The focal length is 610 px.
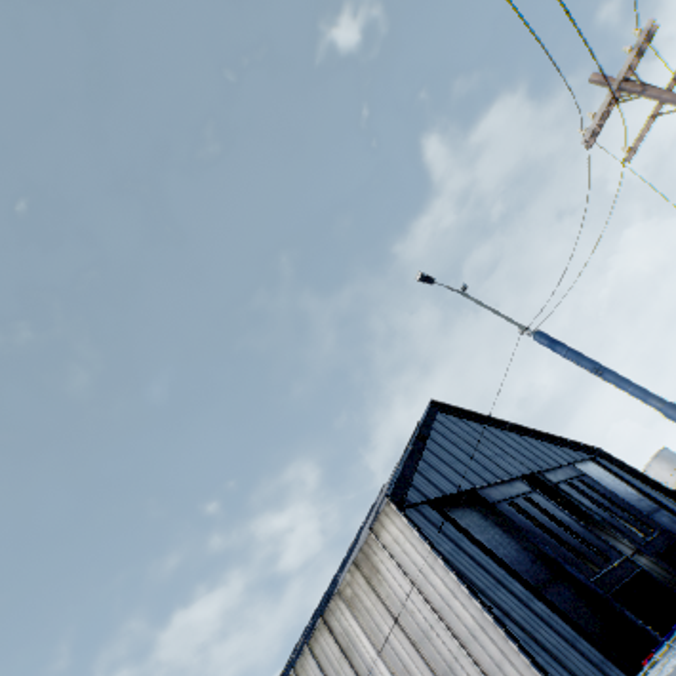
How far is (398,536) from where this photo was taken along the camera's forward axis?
20.2 meters

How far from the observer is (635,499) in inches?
1315

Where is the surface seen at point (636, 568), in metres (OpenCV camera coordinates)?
(12.16, 9.62, 24.85)

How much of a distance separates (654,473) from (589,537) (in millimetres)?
41849

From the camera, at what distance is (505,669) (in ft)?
53.7

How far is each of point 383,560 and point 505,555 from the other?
16.8 feet

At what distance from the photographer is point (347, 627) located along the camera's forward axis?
21.2 metres

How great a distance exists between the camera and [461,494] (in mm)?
24589

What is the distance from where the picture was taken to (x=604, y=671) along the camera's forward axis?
17521mm

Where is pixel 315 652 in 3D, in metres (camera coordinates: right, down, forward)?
(-0.89, 12.17, 22.30)

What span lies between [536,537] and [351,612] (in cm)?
779

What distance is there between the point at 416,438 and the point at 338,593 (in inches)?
326

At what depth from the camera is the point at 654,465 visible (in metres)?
61.6

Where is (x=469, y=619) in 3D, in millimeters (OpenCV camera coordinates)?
(3849, 8442, 17522)

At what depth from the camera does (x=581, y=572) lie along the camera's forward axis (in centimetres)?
2243

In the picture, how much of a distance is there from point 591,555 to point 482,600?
845 cm

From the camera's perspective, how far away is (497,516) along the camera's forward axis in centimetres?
2526

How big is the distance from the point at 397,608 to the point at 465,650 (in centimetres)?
292
